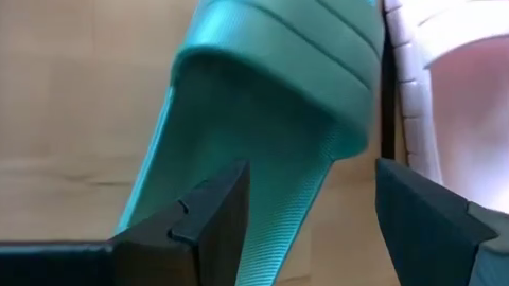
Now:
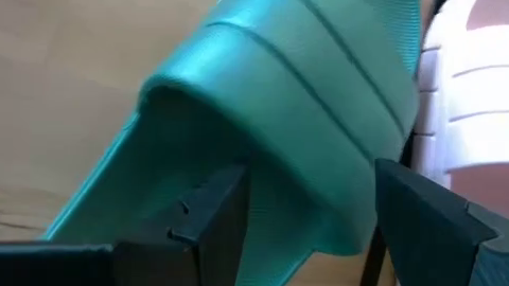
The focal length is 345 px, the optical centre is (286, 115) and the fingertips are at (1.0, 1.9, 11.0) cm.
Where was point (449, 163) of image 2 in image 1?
[425, 60]
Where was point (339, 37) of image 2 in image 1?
out of view
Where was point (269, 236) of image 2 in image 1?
[297, 155]
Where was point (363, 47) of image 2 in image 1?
out of view
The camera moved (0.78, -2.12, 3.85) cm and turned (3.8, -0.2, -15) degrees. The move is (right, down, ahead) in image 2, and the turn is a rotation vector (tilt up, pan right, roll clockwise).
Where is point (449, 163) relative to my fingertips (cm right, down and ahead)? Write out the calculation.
Match in image 1: (425, 60)
Lens distortion: small
Without the rotation = (425, 60) rotated by (-3.8, 0.2, 15) degrees = (432, 121)
Parallax in y = 121 - 163 = -42 px
Pixels from centre = 121 - 115 = 6 px
Depth = (focal length · move down - pixels from centre · move ahead) / parallax = (345 · (-2.12) - 6 · 3.85) / (-42) = (-731.4 - 23.1) / (-42) = -754.5 / (-42) = 18.0 cm
Right of the camera = (x - centre x) · depth / focal length = (449 - 286) · 18.0 / 345 = 8.5 cm
Down from the camera = (y - centre y) · depth / focal length = (163 - 115) · 18.0 / 345 = 2.5 cm
Offset = (right, down, depth) - fingertips = (8.5, 2.5, 18.0) - (1.0, 1.9, 11.0) = (7.5, 0.6, 7.0) cm
If I closed now, would that point be between the fingertips? no
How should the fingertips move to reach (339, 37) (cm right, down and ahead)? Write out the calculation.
Match in image 1: out of view, so can't triangulate
Estimated depth ≈ 12.0 cm
Right of the camera = (x - centre x) · depth / focal length = (339 - 286) · 12.0 / 345 = 1.8 cm
Down from the camera = (y - centre y) · depth / focal length = (37 - 115) · 12.0 / 345 = -2.7 cm
Offset = (right, down, depth) - fingertips = (1.8, -2.7, 12.0) - (1.0, 1.9, 11.0) = (0.8, -4.6, 1.0) cm
If I closed now, would that point be between the fingertips? no
